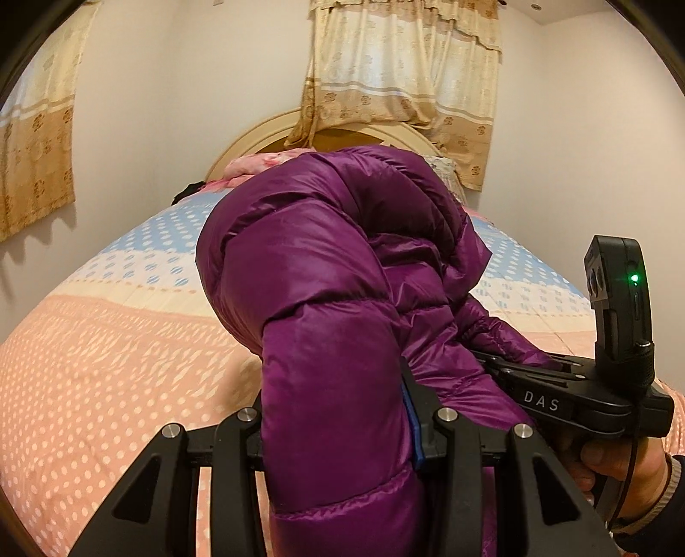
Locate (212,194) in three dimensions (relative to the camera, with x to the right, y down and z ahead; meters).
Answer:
(-0.628, -0.473, 1.066)

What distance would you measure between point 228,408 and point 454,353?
228mm

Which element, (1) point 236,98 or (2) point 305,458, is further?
(1) point 236,98

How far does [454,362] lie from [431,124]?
6.264 ft

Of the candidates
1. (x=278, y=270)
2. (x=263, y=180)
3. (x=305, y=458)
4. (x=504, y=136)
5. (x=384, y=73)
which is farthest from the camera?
(x=504, y=136)

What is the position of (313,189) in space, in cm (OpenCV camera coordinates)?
(-1.3, -4.3, 10.2)

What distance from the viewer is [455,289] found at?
168 mm

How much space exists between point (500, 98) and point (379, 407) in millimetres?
2278

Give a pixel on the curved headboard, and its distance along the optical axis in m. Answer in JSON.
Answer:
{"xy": [266, 142], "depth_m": 1.495}

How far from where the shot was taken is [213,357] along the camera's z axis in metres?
0.29

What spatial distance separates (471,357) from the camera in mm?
131

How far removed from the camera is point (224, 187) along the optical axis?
1178mm

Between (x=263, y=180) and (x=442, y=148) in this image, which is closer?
(x=263, y=180)

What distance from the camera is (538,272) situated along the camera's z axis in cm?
70.8

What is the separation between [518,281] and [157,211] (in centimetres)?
233.7

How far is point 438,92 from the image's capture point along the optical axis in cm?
135.9

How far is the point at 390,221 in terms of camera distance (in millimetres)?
132

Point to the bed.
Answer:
(107, 342)

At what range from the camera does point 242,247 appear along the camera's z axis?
9.4 cm
